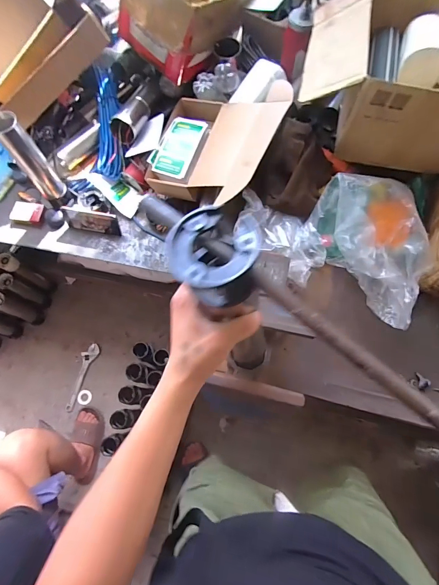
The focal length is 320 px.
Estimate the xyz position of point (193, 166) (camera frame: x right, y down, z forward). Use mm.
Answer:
(-68, -331, 849)

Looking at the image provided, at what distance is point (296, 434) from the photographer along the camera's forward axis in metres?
1.28

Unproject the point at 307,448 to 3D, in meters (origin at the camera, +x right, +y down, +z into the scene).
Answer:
(0.347, 0.615, 1.276)

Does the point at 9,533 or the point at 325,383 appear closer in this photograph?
the point at 325,383

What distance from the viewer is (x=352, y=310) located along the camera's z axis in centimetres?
74.8

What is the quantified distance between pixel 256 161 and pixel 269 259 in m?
0.25

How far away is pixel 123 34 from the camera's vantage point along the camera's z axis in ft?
3.03

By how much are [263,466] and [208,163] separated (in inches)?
43.34

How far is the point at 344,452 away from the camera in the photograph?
127.3 centimetres

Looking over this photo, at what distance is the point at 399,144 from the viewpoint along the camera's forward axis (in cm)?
70.9

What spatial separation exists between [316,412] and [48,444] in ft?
3.22

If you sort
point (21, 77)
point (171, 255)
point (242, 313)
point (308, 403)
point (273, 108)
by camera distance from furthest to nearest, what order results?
point (308, 403) → point (21, 77) → point (273, 108) → point (242, 313) → point (171, 255)

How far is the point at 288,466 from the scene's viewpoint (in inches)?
48.39

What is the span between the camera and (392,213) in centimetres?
66.8

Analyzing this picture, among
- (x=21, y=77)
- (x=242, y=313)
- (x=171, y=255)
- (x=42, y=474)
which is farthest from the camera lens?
(x=42, y=474)

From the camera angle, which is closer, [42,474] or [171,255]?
[171,255]

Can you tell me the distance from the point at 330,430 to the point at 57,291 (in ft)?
4.53

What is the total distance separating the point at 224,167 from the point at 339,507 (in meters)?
0.74

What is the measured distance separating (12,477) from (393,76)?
1354mm

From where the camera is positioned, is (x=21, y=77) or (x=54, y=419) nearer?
(x=21, y=77)

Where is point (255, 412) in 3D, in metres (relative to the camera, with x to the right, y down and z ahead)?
(0.146, 0.487, 1.320)

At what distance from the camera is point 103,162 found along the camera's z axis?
950 millimetres

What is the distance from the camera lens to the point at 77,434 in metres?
1.32
